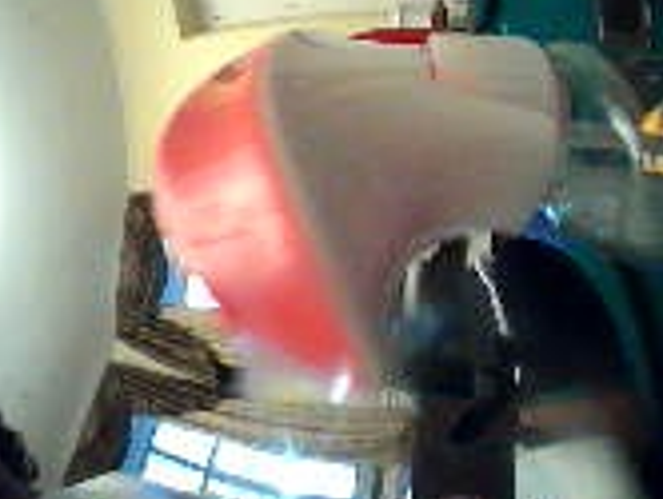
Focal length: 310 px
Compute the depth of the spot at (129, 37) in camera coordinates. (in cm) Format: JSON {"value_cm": 217}
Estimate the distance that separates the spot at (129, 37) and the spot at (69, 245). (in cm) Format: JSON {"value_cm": 208}
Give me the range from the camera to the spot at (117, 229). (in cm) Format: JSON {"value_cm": 293}
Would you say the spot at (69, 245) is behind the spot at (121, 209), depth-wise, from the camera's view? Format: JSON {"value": false}
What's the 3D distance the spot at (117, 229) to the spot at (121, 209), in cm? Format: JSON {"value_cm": 22}
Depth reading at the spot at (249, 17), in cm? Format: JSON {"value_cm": 222}
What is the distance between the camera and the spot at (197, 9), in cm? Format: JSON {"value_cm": 218}
